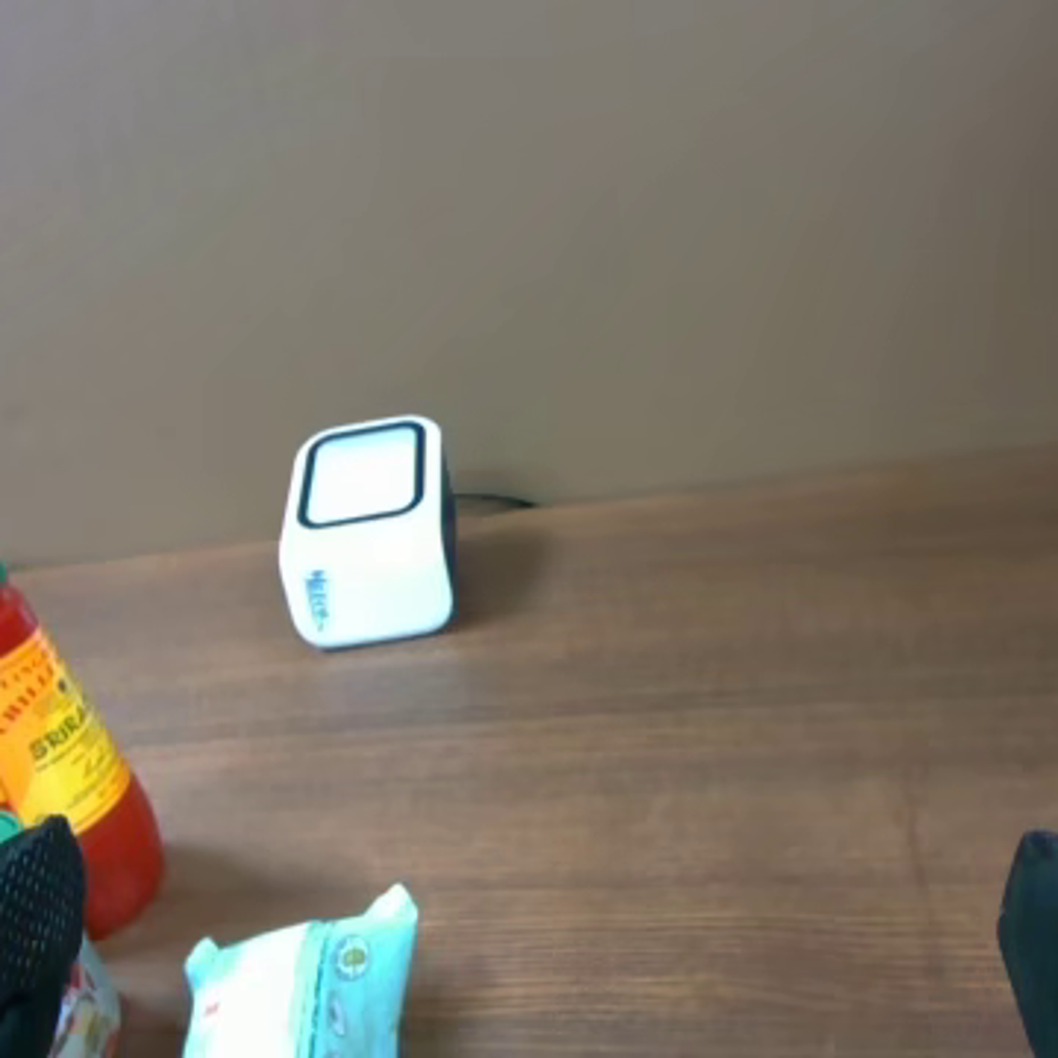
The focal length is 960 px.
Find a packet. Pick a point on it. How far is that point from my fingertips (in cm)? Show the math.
Where the fingertips would meet: pixel (541, 877), depth ~ 9.5 cm
Packet: pixel (295, 988), depth ~ 27.0 cm
Ahead = object depth - fingertip depth = 27.0 - 9.5 = 17.5 cm
Right of the fingertips ~ -7.0 cm
Down from the fingertips ~ 9.7 cm
Total distance = sqrt(ahead**2 + right**2 + down**2) = sqrt(17.5**2 + (-7.0)**2 + 9.7**2) = 21.2 cm
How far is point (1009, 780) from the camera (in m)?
0.35
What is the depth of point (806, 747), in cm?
38.3
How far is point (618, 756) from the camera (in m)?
0.40
